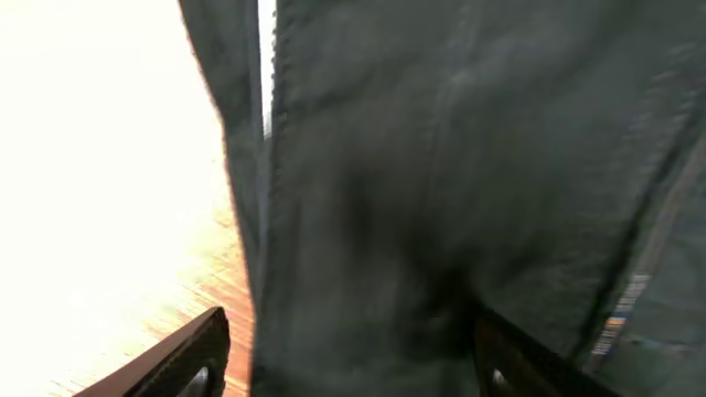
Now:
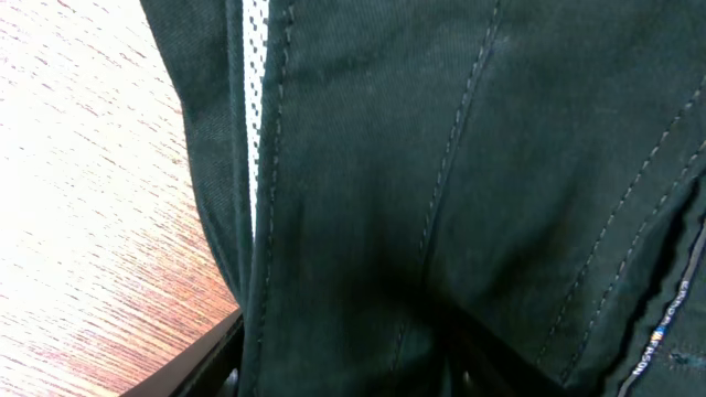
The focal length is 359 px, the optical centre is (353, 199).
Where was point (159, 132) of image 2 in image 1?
[198, 144]
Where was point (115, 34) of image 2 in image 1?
[166, 70]
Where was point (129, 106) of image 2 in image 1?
[176, 124]
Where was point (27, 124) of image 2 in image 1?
[103, 139]
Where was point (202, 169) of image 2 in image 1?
[231, 172]
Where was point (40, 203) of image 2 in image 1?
[112, 198]
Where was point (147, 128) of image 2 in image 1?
[189, 141]
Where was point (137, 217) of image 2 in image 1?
[182, 210]
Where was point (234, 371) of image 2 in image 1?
on the gripper
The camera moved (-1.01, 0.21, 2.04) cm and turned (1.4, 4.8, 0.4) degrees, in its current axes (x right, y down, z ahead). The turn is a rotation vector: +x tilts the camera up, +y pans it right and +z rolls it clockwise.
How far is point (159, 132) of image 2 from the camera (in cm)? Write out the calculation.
In image 1: (198, 144)
Lens distortion: small
Corrected for the turn = (198, 144) rotated by (-1.4, -4.8, -0.4) degrees = (161, 152)
Disparity in y = 152 - 132 = 20 px
Pixels from centre = 152 - 199 = -47 px
Depth = (focal length × move down - pixels from centre × move ahead) / disparity = (359 × 0.21 - (-47) × 2.04) / 20 = (75.39 - (-95.88)) / 20 = 171.27 / 20 = 8.6 cm
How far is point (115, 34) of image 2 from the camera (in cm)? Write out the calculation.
In image 1: (166, 70)
Lens distortion: small
Corrected for the turn = (166, 70) rotated by (-1.4, -4.8, -0.4) degrees = (127, 75)
Disparity in y = 75 - 34 = 41 px
Pixels from centre = 75 - 199 = -124 px
Depth = (focal length × move down - pixels from centre × move ahead) / disparity = (359 × 0.21 - (-124) × 2.04) / 41 = (75.39 - (-252.96)) / 41 = 328.35 / 41 = 8.0 cm
